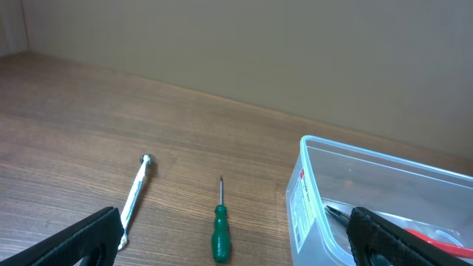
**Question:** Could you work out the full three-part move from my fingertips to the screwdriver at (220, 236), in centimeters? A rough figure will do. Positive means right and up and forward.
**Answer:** (-2, -15, 12)

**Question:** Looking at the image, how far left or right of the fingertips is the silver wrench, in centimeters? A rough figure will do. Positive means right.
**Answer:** -13

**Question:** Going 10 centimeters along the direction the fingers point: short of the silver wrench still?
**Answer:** Yes.

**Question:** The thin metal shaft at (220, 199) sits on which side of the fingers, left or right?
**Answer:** left

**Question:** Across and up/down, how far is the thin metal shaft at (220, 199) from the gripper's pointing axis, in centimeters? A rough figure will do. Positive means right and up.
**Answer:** (-2, -15)

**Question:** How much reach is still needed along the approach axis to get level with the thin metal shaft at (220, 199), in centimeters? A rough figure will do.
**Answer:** 18

